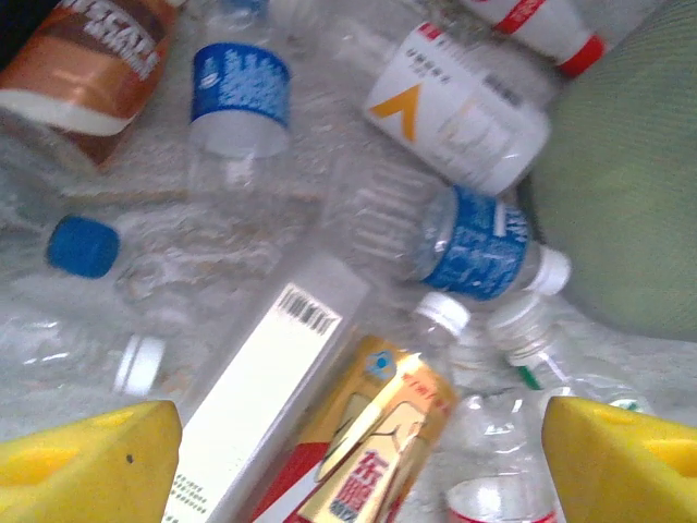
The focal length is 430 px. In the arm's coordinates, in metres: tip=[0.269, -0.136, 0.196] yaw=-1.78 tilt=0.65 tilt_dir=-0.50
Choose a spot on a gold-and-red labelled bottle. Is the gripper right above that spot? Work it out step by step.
Gold-and-red labelled bottle: pixel (376, 441)
Spot straight below the gripper: (307, 374)
Error right in the image ≈ 0.034 m
Error up in the image ≈ -0.033 m
Image right, in the arm's axes = (cos(yaw), sin(yaw)) = (cos(-1.78), sin(-1.78)) = (-0.208, -0.978)
Image up, in the arm's axes = (-sin(yaw), cos(yaw)) = (0.978, -0.208)
Move = error right * image right + error up * image up = 0.034 * (-0.208, -0.978) + (-0.033) * (0.978, -0.208) = (-0.039, -0.026) m
Goal = tip + move = (0.269, -0.136) + (-0.039, -0.026) = (0.230, -0.162) m
Distance to move = sqrt((-0.039)^2 + (-0.026)^2) = 0.047 m
Lined up (within 0.02 m)? 0.047 >= 0.02, so no
